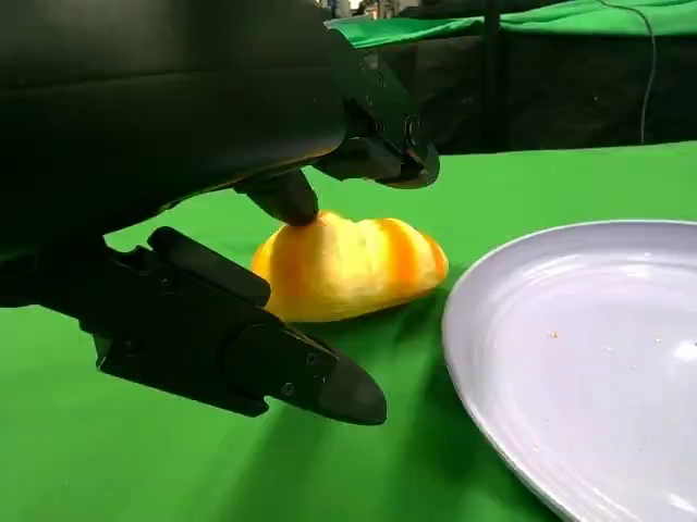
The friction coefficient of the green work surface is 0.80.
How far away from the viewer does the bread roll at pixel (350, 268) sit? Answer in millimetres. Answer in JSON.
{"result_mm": 188}
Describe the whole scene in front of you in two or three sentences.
Your black gripper reaches in from the left, with its fingers around a yellow and orange striped item that looks like a bread roll. It rests on a bright green surface, beside a pale plate with a few small specks on it. Dark and green drapes can be seen in the background.
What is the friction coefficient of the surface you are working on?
0.80
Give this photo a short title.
Gripper reaching for a bread roll
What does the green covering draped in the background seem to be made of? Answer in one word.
Fabric
